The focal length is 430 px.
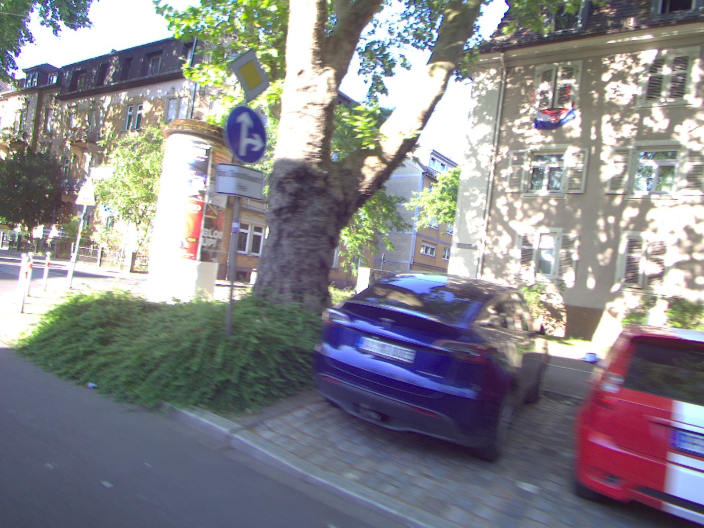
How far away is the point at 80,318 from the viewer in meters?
5.82

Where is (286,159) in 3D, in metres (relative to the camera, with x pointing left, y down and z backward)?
(0.95, -1.46, -6.37)

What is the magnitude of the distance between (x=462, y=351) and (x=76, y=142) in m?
35.8

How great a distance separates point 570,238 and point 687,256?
332 centimetres

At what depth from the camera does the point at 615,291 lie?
1422 centimetres

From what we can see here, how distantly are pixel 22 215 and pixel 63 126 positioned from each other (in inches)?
350

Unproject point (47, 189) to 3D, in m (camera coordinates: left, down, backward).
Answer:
(21.26, -4.98, -30.77)

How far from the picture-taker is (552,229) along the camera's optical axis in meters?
15.4

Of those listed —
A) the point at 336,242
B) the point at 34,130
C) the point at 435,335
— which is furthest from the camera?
the point at 34,130

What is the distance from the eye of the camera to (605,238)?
14.5 metres

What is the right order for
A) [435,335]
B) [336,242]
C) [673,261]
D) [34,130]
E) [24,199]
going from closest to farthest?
[435,335] < [336,242] < [673,261] < [24,199] < [34,130]

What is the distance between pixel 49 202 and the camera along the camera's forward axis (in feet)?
101

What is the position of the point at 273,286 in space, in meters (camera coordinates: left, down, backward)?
(1.13, 0.32, -6.29)

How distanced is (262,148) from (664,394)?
4.23m

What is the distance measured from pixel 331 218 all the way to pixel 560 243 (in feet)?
37.6

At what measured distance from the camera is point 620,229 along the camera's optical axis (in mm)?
14347

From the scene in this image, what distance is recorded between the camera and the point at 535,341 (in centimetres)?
538

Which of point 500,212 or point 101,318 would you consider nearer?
point 101,318

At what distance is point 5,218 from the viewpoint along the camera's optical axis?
97.4ft

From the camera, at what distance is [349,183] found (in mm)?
6884

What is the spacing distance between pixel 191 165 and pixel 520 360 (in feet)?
25.4

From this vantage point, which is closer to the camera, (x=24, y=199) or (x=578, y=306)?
(x=578, y=306)

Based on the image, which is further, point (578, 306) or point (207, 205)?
point (578, 306)
